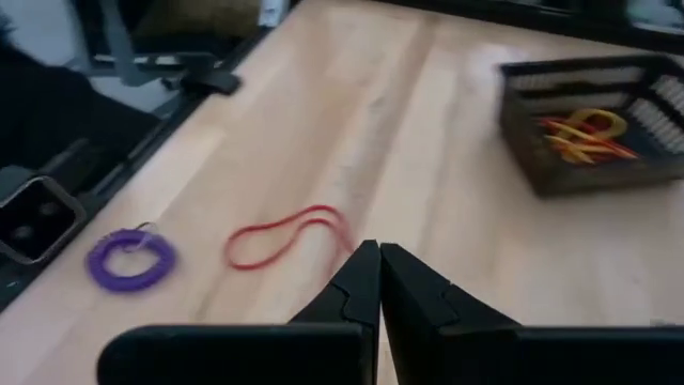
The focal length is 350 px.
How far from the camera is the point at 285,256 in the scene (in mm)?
232

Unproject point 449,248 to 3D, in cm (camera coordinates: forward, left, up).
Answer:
(23.7, -7.3, -3.7)

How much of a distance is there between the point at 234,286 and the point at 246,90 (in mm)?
203

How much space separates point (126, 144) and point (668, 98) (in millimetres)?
456

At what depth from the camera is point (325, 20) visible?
423 millimetres

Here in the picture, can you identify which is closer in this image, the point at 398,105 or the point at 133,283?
the point at 133,283

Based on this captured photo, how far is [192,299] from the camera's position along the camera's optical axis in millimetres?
213

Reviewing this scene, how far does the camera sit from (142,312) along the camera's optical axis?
20.8cm

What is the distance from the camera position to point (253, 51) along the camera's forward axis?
0.382m

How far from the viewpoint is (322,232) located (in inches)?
9.58

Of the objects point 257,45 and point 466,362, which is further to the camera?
point 257,45

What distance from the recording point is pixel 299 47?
387 millimetres

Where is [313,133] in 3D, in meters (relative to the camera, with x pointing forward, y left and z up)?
(0.304, 0.026, 0.054)

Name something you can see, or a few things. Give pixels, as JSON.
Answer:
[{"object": "band", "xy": [285, 235]}]

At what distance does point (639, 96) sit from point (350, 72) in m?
0.265

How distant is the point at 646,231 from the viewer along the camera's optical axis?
0.245 meters

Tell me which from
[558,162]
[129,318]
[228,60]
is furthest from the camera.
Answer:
[228,60]

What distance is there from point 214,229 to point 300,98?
15.5 centimetres
